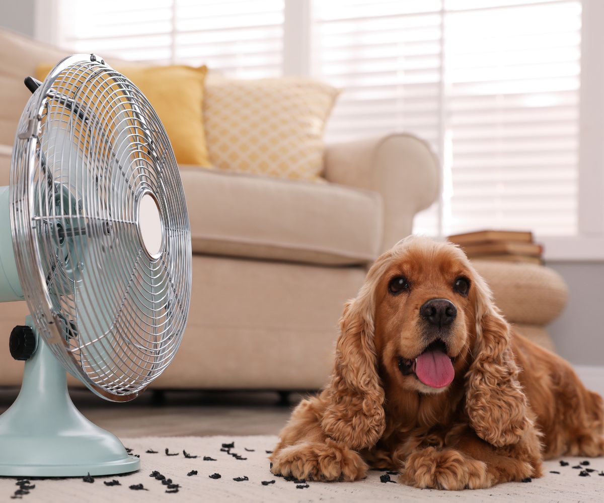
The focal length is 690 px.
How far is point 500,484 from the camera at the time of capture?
1365 mm

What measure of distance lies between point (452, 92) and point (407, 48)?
1.30 ft

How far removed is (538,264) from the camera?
3.72 meters

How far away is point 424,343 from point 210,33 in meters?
3.70

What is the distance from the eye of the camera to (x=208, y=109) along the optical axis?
3.32 meters

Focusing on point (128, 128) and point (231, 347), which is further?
point (231, 347)

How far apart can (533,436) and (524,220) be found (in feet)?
9.19

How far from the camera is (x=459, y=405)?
1.51m

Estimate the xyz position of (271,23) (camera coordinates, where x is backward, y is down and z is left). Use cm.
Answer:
(-446, -147, 20)

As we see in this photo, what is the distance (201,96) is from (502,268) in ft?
5.58

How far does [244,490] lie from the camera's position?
1.23m

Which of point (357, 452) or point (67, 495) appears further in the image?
point (357, 452)

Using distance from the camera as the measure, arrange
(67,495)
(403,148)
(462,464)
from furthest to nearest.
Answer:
1. (403,148)
2. (462,464)
3. (67,495)

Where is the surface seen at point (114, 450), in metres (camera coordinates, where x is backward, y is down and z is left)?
(-1.31, 0.38, 0.36)

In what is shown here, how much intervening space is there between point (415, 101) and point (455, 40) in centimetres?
44

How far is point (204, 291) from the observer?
8.02ft

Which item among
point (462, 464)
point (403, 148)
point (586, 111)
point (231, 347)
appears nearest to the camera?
point (462, 464)

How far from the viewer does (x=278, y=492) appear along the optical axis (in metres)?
1.21

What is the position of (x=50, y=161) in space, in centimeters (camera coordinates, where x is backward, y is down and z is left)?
(-124, -16, 45)

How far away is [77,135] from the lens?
116 cm

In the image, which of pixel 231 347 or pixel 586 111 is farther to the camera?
pixel 586 111

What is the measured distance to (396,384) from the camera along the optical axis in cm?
146

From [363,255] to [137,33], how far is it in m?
2.80
